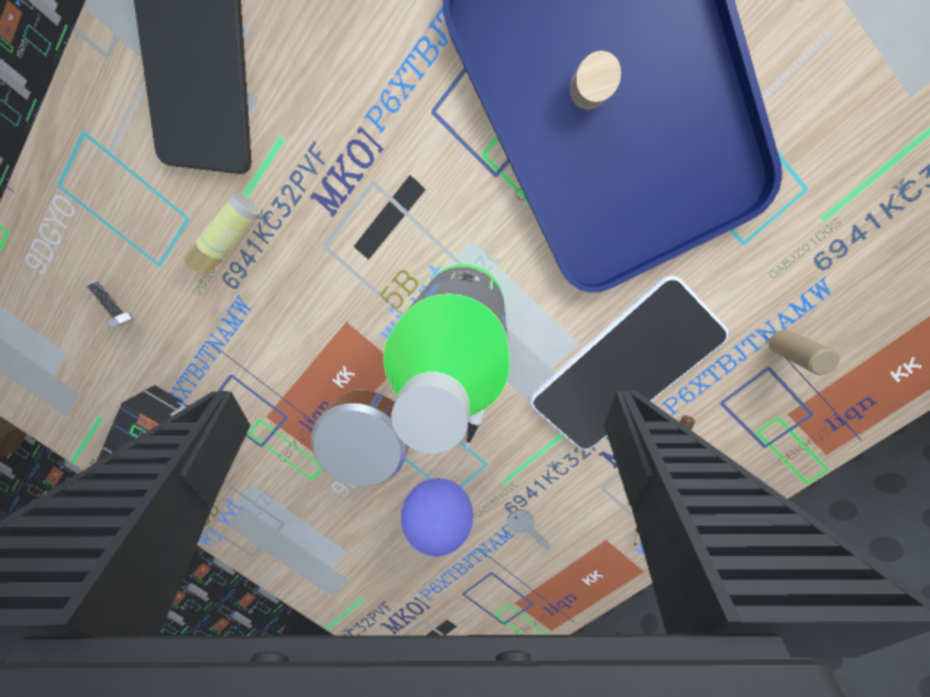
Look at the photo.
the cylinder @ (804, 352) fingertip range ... 0.316 metres
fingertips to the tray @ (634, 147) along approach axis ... 0.238 metres
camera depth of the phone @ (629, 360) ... 0.337 metres
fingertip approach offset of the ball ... 0.089 metres
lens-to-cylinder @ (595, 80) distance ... 0.255 metres
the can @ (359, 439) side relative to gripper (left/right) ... left
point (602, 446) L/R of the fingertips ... right
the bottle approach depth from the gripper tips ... 0.064 metres
